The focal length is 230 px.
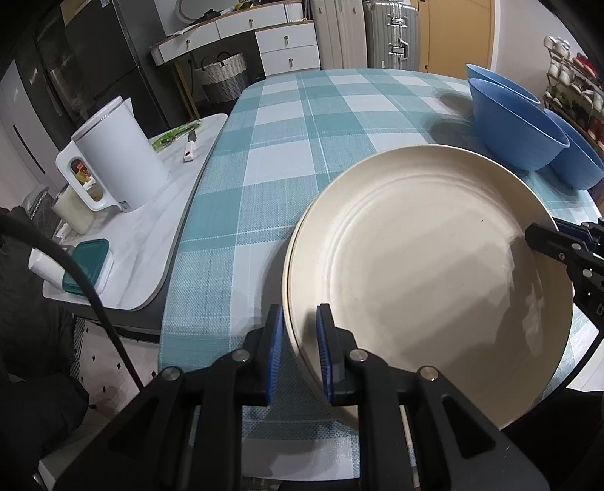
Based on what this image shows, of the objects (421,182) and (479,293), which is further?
(421,182)

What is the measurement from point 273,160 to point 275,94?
24.1 centimetres

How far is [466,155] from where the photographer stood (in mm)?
132

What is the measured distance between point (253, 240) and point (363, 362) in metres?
0.14

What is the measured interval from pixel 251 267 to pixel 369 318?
0.312 ft

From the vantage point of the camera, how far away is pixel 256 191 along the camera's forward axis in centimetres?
22.3

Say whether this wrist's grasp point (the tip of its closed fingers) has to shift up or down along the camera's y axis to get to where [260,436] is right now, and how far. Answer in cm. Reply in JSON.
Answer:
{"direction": "down", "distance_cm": 8.0}

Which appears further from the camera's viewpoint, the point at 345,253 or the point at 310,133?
the point at 310,133

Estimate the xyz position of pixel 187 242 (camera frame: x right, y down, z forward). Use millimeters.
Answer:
(-106, -8, 201)

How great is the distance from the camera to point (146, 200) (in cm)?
39.9

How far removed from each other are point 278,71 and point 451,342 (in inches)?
60.42

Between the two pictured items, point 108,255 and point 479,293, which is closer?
point 479,293

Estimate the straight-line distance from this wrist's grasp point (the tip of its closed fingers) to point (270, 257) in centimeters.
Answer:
6.1

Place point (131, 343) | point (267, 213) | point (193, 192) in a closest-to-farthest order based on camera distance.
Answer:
point (267, 213) < point (193, 192) < point (131, 343)

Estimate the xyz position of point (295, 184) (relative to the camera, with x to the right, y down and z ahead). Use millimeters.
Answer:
(-5, -64, 220)

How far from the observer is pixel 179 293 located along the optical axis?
0.566 ft

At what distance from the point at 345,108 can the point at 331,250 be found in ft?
0.90

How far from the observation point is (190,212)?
0.22m

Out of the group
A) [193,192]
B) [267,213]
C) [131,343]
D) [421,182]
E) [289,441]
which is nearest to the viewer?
[289,441]

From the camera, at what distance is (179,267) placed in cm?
18.7

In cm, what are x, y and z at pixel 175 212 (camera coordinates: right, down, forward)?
(-21.8, -6.7, 36.1)

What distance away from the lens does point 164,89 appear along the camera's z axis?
1101mm

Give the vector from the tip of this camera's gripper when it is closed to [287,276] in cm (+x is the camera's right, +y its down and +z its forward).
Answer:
(-0.6, -2.2, -0.9)

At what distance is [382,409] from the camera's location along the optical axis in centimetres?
4.9

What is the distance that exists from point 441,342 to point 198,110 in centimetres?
189.0

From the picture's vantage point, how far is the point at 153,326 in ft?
1.11

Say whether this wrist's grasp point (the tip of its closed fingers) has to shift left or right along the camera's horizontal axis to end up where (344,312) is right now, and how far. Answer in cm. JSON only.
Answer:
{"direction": "right", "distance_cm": 2.6}
